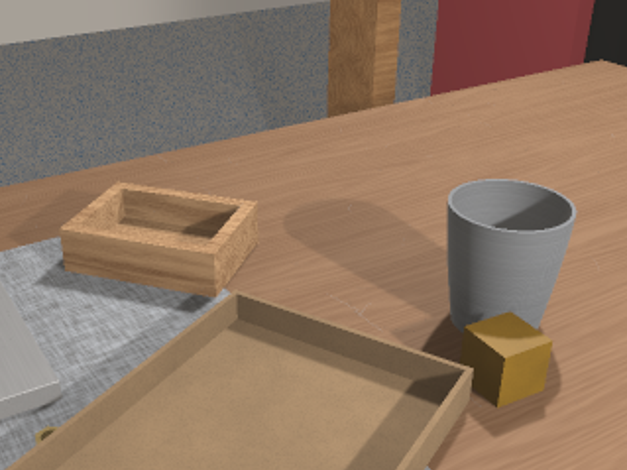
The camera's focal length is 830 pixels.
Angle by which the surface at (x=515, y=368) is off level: 90 degrees
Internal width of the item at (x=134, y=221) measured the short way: 6 centimetres
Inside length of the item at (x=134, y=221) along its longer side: 9 centimetres
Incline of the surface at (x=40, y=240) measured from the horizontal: 4 degrees
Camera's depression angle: 27 degrees
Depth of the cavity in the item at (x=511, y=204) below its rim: 7 centimetres
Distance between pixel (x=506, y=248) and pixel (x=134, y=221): 26 centimetres
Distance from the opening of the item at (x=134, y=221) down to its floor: 2 centimetres
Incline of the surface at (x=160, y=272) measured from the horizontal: 90 degrees
